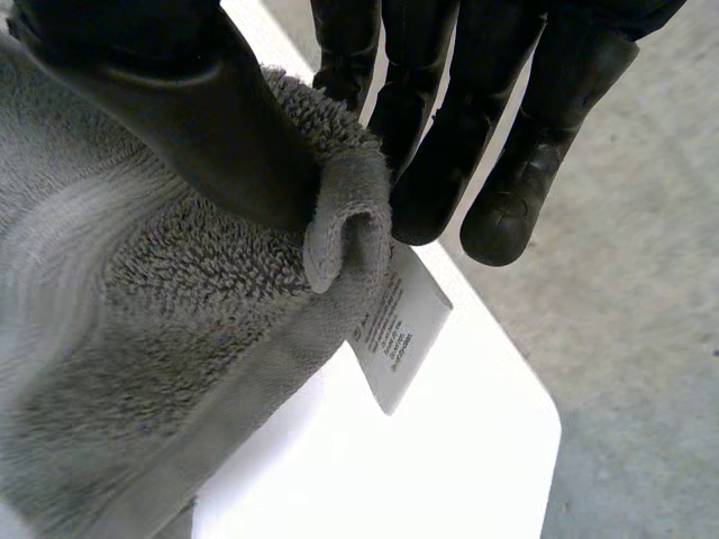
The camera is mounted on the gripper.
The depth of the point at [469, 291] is 65.3 centimeters.
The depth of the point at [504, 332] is 66.2 centimeters.
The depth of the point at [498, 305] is 65.8 centimeters.
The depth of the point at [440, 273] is 62.8 centimeters.
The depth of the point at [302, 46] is 70.1 centimeters.
